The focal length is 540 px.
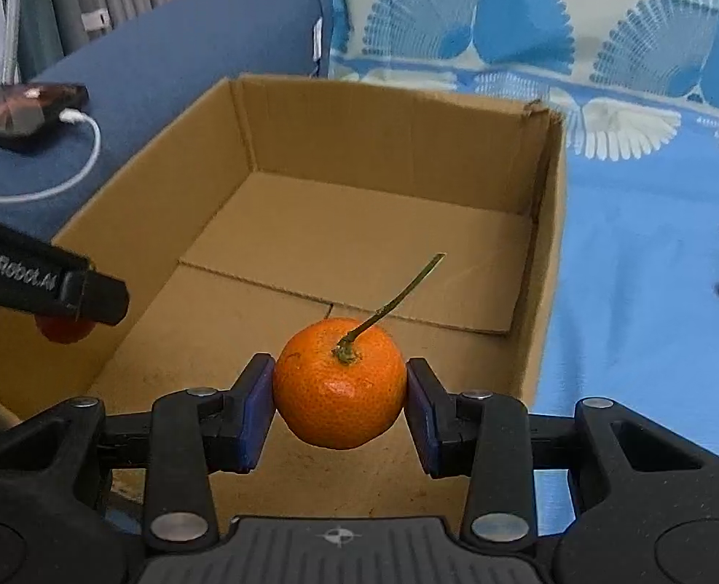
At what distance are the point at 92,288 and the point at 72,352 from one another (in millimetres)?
216

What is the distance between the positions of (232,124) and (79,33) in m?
0.53

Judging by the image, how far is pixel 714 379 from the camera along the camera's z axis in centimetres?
33.2

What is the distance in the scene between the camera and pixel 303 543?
5.8cm

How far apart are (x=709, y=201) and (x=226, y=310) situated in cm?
45.8

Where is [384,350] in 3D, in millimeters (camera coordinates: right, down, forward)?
(6, 15, 136)

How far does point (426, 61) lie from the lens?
0.65 metres

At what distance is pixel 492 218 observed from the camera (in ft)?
1.40

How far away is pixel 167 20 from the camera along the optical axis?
500 mm

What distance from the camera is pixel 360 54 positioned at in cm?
66.5

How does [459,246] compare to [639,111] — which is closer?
[459,246]

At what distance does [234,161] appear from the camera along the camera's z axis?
0.47 metres

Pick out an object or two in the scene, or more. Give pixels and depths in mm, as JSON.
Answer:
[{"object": "small orange", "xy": [339, 385], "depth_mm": 127}, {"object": "blue patterned sheet", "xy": [674, 278], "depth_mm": 401}]

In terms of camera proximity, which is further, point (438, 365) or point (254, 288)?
point (254, 288)

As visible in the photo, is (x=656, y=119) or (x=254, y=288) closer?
(x=254, y=288)

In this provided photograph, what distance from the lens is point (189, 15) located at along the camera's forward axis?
20.09 inches

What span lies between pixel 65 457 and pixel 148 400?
0.29m

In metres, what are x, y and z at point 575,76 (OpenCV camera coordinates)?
(0.264, -0.255, 0.589)
